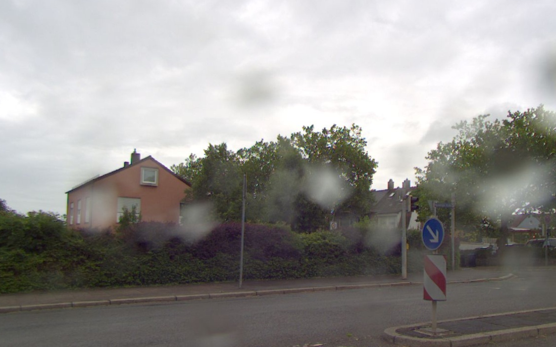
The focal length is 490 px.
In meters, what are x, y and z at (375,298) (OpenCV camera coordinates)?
(1.33, 1.65, 6.52)

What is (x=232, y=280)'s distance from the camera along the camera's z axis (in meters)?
14.2

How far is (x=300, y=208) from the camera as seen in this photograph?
3683 centimetres

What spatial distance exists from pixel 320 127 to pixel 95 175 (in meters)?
24.4

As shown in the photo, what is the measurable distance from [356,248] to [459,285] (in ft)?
39.9

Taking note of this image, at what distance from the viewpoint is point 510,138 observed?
128 feet

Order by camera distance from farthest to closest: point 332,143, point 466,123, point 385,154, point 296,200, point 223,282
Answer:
point 332,143
point 466,123
point 296,200
point 223,282
point 385,154

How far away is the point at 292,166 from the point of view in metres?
38.7

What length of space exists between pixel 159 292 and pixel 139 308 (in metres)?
2.69

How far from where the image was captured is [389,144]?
6701 mm

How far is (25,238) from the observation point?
12758 mm

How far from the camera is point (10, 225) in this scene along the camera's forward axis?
1279 centimetres

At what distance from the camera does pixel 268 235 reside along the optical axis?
1650cm

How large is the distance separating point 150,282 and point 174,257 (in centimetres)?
117

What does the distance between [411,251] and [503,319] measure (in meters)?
1.77

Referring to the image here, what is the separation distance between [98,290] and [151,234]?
284 centimetres

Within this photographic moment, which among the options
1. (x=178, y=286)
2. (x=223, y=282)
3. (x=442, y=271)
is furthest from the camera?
(x=223, y=282)

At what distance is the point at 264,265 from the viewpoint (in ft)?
53.5

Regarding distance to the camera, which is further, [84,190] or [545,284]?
[84,190]

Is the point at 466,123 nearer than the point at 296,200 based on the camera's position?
No

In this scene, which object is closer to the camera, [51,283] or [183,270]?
[51,283]

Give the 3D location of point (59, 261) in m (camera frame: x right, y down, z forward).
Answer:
(-5.85, 2.27, 13.07)

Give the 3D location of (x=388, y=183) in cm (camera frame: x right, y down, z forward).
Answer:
(154, 13, 678)
